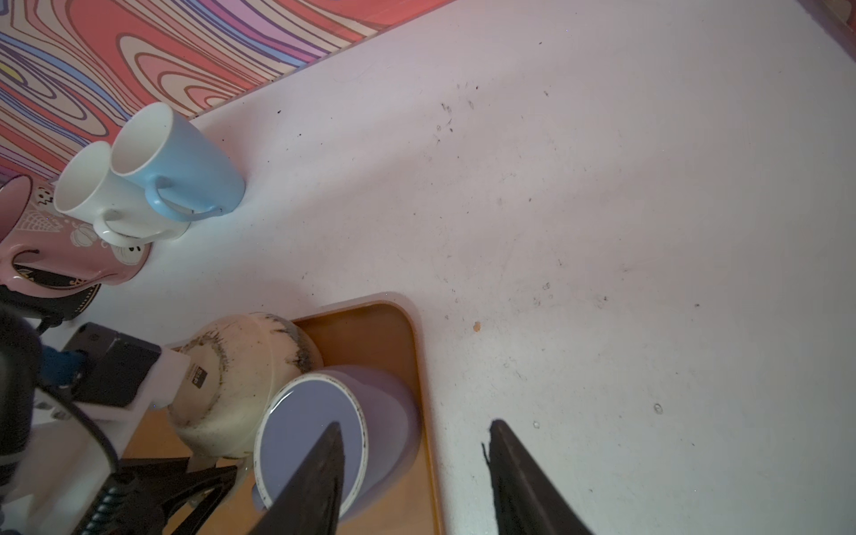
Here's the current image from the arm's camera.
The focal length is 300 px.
Seen from the wrist camera, the blue mug is offset from the fingertips by 25 cm to the left.
In the gripper's forward direction, the gap from the tips to the blue mug measures 24 cm.
